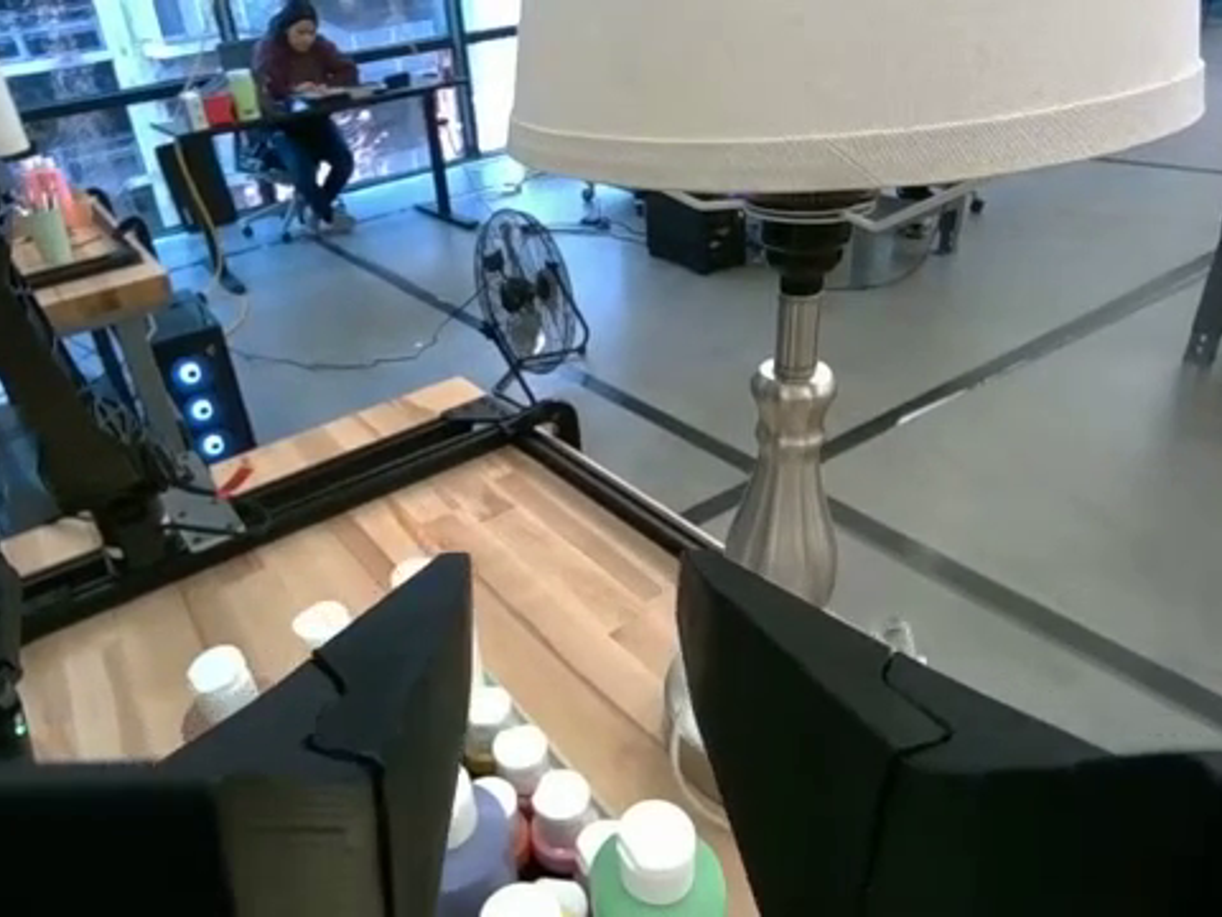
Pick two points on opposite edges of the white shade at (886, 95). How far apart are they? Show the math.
True size ≈ 21.7 cm
Opposite edges: (518, 95), (1202, 95)
Size in the image = 1202 - 518 = 684 px
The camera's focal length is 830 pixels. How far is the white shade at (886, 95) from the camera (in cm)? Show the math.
Distance from the camera = focal length · true size / size in the image = 830 · 21.7 / 684 = 26.3 cm
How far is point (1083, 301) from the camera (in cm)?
303.1
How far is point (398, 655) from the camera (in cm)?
7.4
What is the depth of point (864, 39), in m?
0.223
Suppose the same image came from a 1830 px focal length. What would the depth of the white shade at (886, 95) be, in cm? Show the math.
Distance from the camera = focal length · true size / size in the image = 1830 · 21.7 / 684 = 58.1 cm
